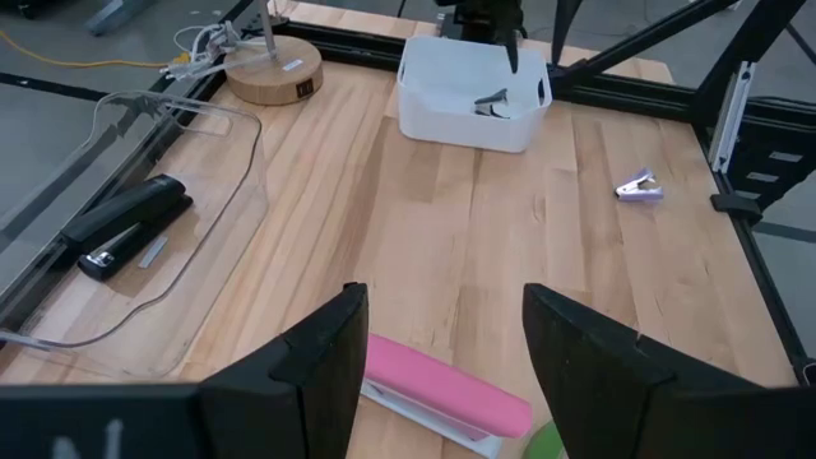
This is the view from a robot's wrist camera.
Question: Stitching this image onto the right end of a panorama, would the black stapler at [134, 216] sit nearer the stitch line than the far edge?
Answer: Yes

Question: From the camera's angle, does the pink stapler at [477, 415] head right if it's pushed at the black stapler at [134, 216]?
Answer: No

